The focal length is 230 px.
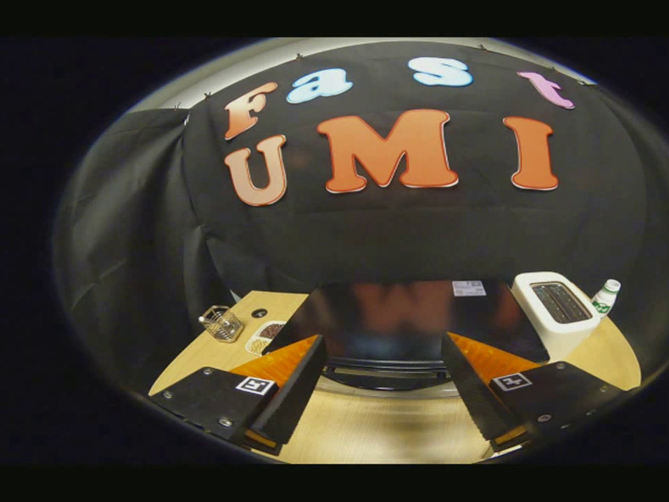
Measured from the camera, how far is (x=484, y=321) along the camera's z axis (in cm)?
25.7

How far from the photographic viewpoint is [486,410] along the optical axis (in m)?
0.056

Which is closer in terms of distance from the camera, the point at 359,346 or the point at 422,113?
the point at 359,346

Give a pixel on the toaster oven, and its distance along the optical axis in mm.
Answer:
[384, 324], 308 mm

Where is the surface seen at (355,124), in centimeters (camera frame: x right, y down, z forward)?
(3.7, -41.7, 56.3)

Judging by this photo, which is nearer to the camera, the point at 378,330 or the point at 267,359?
the point at 267,359

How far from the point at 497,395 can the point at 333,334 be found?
0.268 m

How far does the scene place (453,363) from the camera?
0.382 ft

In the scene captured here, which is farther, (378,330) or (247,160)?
(247,160)

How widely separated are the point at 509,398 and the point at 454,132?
2.183 feet

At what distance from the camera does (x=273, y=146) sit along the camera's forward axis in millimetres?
683

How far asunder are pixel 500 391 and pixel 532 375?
2.0 cm

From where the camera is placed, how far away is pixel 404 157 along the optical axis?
1.836ft

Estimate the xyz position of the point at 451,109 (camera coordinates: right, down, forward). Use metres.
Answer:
(0.291, -0.461, 0.451)

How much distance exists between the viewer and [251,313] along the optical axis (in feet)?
2.575

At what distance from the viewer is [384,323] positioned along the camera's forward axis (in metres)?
0.311

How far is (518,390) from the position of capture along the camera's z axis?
5.0 centimetres

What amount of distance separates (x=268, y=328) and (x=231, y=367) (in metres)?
0.203
